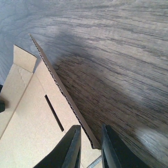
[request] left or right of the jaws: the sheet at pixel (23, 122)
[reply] My answer: left.
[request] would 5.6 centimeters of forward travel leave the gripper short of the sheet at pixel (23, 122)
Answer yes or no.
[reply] yes
